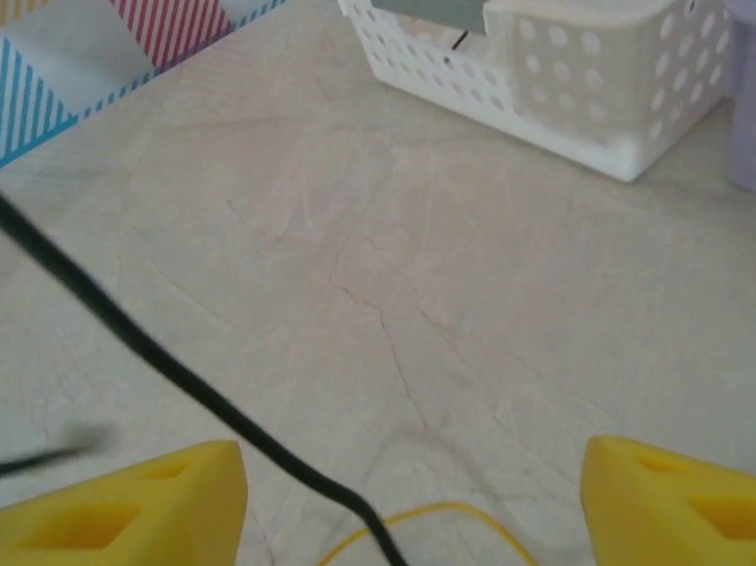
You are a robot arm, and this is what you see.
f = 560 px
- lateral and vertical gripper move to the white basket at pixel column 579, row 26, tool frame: 5.9 cm right, 6.1 cm up
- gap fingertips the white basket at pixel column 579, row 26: 16.3 cm
